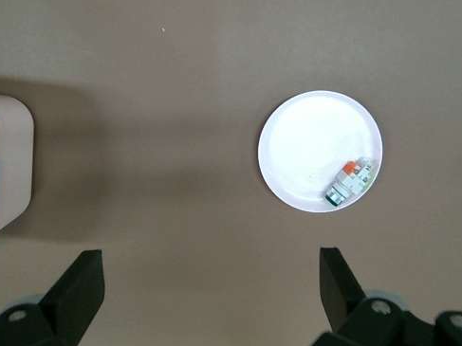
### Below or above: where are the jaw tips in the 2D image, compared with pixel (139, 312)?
above

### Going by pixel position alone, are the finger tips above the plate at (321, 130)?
no

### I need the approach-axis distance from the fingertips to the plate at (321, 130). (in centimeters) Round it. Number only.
40

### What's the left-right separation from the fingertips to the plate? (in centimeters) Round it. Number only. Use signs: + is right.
+14

